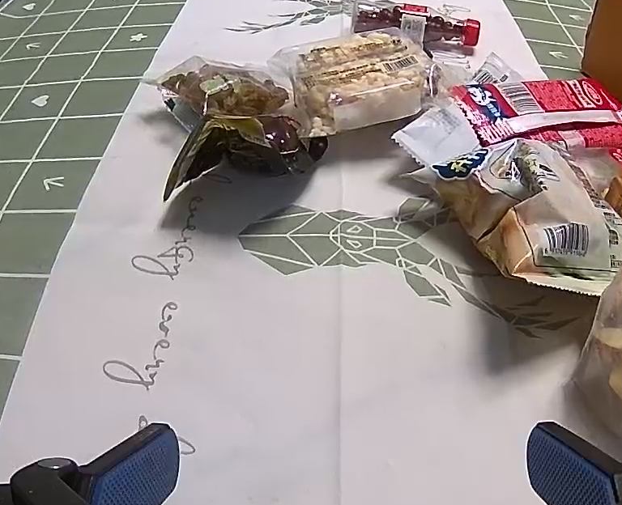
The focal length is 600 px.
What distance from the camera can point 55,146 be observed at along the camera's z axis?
0.358 metres

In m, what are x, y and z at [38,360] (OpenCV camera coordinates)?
(-0.122, 0.046, 0.247)

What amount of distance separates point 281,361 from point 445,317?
7.5 centimetres

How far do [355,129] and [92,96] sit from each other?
0.187 meters

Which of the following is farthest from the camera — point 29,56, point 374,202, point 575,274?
point 29,56

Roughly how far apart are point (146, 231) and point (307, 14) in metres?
0.277

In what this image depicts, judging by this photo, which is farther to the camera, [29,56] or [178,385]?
[29,56]

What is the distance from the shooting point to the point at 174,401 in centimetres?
23.5

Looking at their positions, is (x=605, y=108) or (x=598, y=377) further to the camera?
(x=605, y=108)

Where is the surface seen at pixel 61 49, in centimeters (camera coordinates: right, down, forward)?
(-20.8, -17.0, 45.6)

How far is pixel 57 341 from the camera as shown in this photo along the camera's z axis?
25.4 centimetres

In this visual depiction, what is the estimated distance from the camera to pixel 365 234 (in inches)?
11.76

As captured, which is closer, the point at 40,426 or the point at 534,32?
the point at 40,426

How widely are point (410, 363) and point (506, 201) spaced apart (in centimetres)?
8.4

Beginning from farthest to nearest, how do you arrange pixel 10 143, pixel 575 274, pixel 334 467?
pixel 10 143 → pixel 575 274 → pixel 334 467

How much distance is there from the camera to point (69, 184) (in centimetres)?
32.9

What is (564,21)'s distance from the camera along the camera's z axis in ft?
1.673

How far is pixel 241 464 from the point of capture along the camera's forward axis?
21.5 centimetres

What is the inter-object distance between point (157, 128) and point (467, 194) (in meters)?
0.199

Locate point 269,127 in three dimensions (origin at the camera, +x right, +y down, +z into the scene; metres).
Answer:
(-0.023, -0.067, 0.319)

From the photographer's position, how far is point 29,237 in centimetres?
30.1

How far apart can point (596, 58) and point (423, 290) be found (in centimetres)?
27.6

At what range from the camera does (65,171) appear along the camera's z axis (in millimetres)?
338
